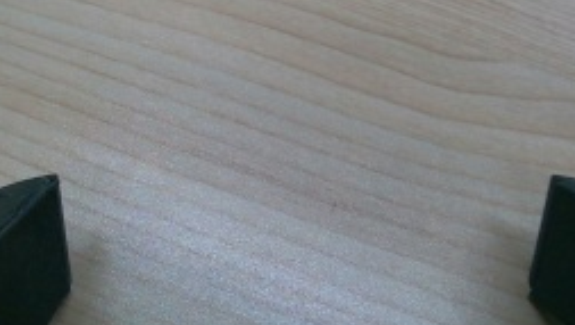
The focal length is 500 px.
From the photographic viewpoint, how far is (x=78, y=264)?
0.099 metres

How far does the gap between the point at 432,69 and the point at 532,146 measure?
29 mm

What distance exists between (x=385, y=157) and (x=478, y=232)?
0.025 metres

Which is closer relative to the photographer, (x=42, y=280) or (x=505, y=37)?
(x=42, y=280)

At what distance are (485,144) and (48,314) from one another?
0.321ft

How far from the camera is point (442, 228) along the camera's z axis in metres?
0.107

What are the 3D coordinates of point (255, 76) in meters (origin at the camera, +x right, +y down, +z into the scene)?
(-0.008, -0.021, 0.122)

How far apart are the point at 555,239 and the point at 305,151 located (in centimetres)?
5.2

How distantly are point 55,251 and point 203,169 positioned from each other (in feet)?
0.129

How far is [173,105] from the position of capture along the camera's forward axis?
0.117m

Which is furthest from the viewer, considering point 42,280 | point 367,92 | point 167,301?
point 367,92

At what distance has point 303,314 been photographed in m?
0.097

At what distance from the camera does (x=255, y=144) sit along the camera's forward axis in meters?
0.113

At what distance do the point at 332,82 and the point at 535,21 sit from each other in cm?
5.8

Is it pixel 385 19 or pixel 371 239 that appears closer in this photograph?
pixel 371 239

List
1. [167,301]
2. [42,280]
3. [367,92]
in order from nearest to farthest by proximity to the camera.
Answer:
[42,280], [167,301], [367,92]

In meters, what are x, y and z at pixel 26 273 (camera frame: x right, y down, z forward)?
(-0.038, 0.016, 0.070)

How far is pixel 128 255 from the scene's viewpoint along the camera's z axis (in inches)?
3.95

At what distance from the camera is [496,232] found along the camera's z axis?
10.7cm

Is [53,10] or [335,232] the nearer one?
[335,232]

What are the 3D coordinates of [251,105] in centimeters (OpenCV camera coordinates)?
(-0.9, -1.4, 11.8)

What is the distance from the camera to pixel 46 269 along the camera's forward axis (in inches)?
2.96

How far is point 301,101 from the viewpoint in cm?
11.9
